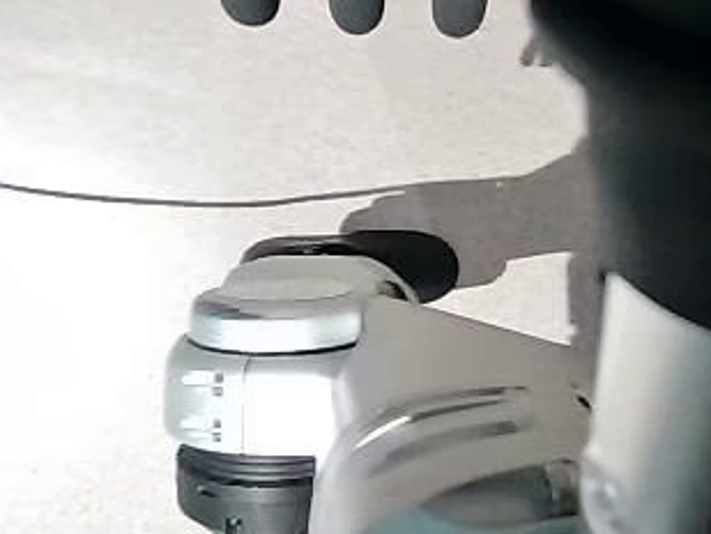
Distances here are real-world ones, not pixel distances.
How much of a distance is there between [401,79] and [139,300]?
0.302 meters

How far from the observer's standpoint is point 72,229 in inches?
24.14

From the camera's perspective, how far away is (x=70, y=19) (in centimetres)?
58.8

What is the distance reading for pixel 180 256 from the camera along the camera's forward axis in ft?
2.044

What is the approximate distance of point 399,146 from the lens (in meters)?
0.631

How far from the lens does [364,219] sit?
24.97 inches

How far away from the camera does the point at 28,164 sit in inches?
23.74

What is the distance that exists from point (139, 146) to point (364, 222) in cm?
20.4

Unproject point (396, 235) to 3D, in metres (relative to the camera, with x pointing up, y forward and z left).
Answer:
(0.030, 0.633, -0.039)

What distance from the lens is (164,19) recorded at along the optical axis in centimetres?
59.3

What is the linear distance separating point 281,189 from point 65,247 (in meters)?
0.187

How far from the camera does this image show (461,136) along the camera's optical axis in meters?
0.636

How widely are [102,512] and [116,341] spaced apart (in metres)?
0.149

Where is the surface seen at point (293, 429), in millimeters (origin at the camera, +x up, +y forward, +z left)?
(-61, 274, 23)

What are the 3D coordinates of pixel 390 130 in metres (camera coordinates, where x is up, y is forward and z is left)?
(0.126, 0.628, -0.032)

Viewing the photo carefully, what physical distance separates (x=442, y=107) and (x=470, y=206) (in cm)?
9.5

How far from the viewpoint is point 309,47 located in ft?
2.005

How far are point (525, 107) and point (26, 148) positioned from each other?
1.431ft
